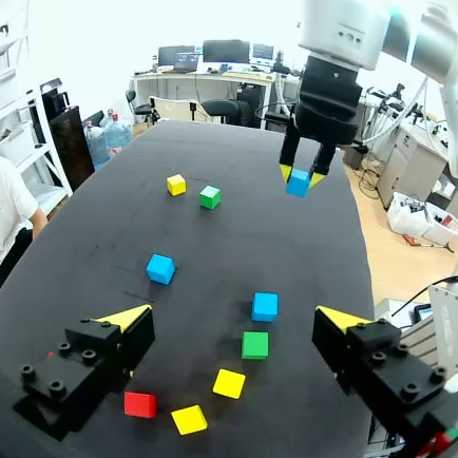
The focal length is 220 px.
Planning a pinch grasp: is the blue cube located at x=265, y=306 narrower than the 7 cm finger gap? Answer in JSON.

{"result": true}

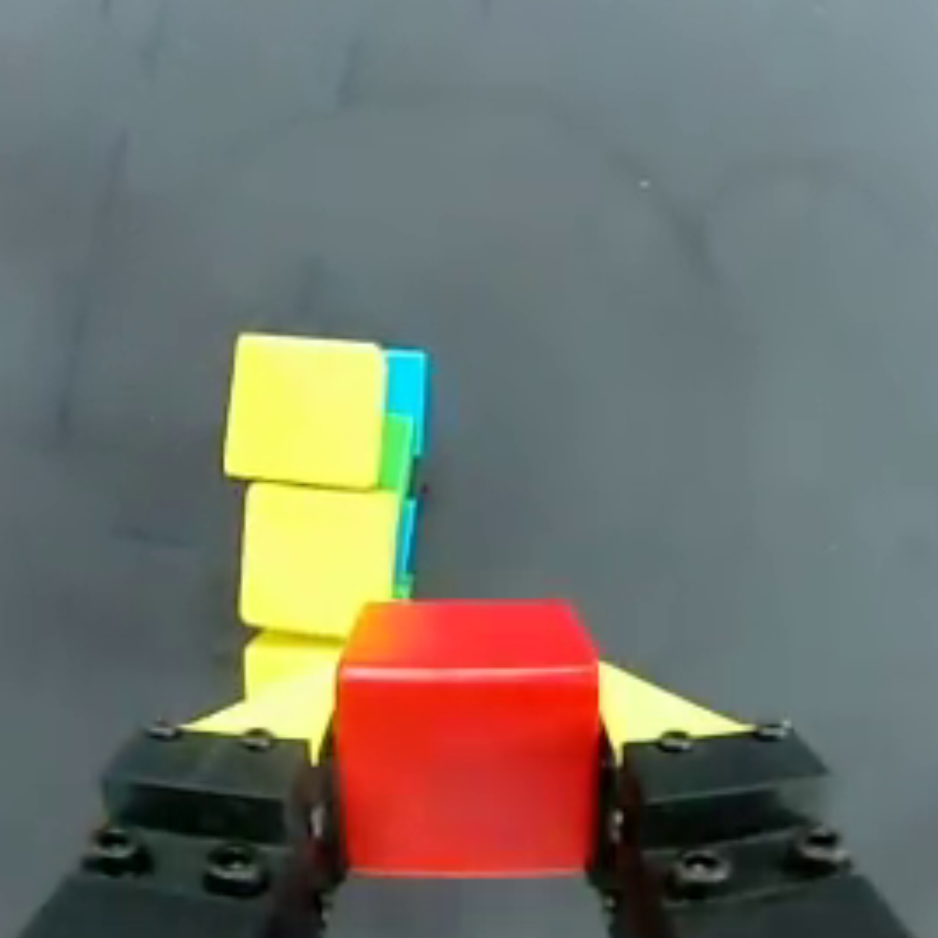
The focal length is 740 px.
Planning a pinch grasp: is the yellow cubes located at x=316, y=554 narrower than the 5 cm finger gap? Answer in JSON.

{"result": true}

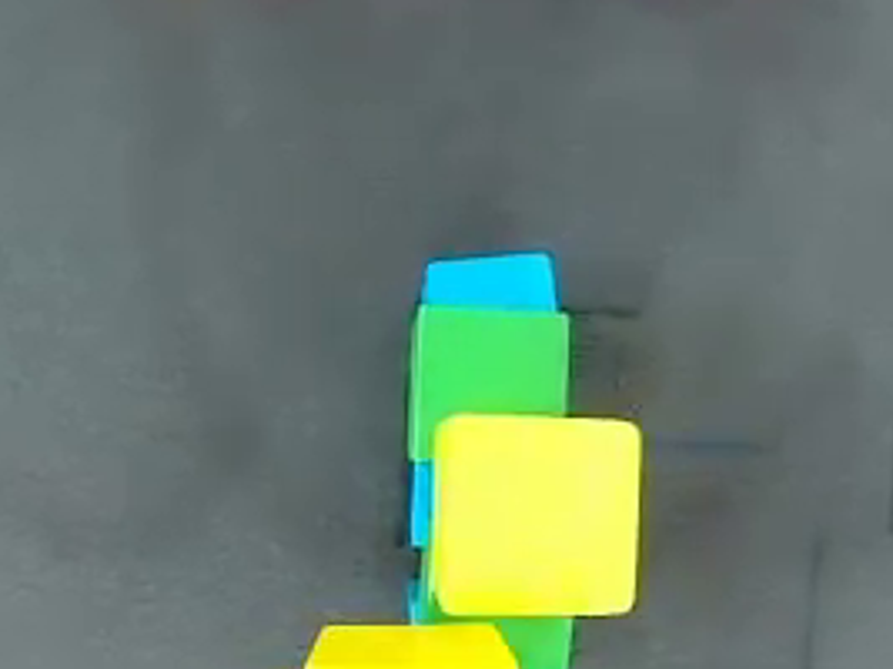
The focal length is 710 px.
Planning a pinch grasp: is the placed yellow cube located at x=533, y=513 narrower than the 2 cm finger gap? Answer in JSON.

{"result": false}

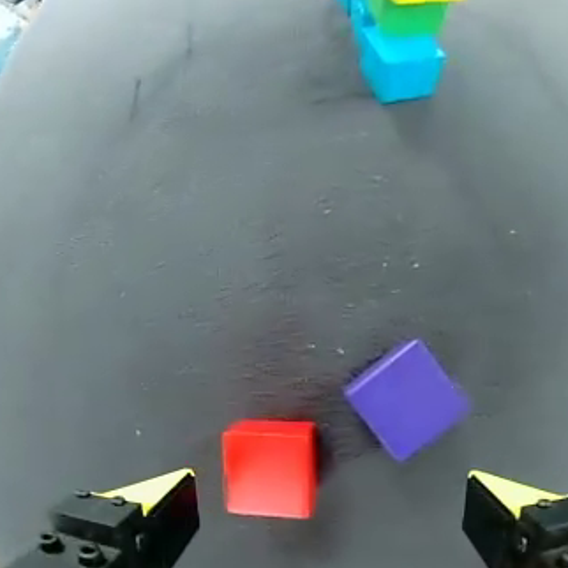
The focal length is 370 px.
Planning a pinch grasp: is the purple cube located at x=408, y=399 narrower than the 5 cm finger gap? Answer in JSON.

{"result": true}

